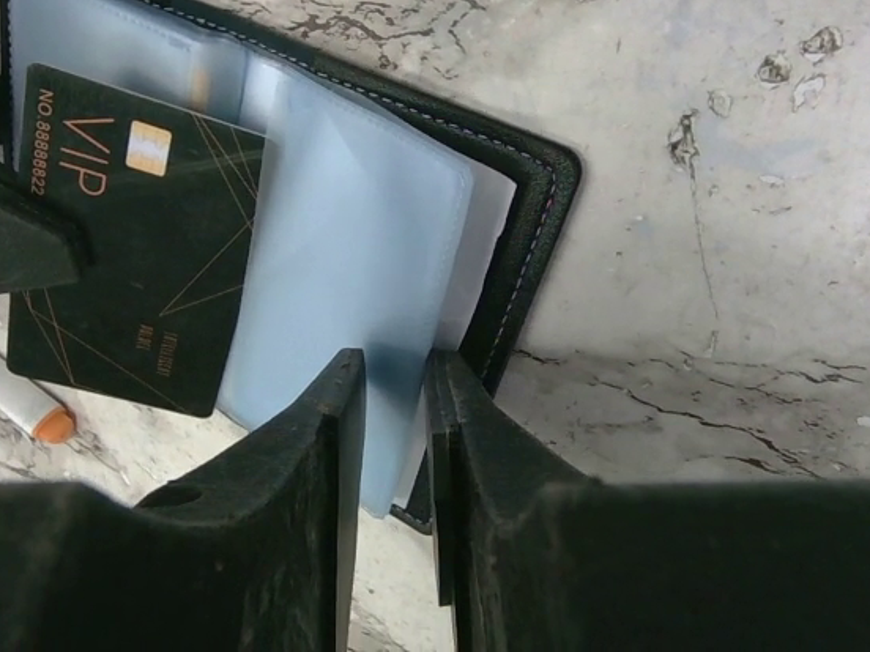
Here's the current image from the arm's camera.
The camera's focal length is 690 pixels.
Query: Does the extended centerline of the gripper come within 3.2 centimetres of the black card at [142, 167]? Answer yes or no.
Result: no
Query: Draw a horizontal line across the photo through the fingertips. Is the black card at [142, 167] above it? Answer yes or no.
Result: yes
